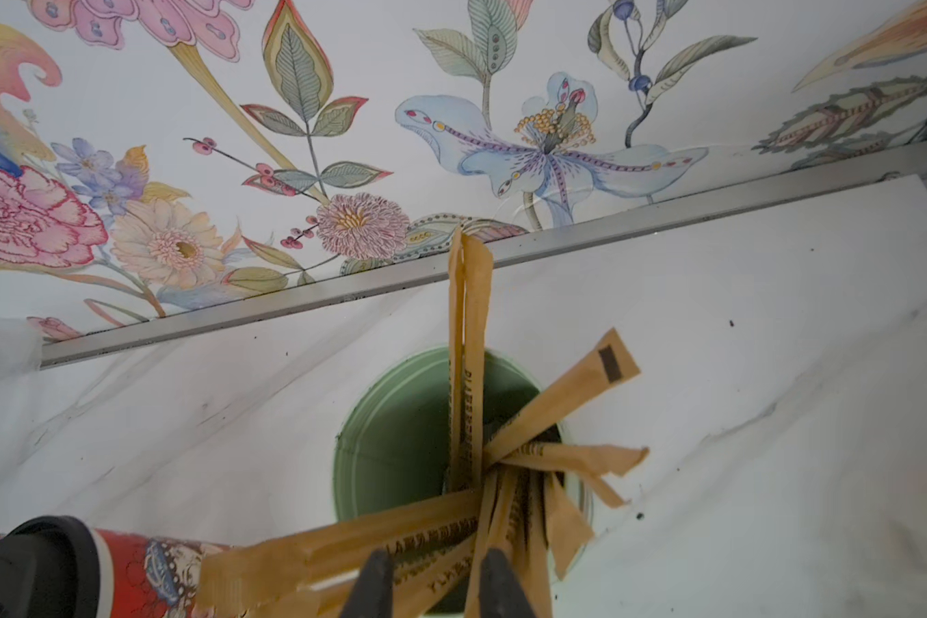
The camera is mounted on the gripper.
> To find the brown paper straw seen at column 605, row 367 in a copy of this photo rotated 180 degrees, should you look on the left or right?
left
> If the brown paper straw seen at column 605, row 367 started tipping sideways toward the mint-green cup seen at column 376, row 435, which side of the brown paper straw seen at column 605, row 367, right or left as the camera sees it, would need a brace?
left
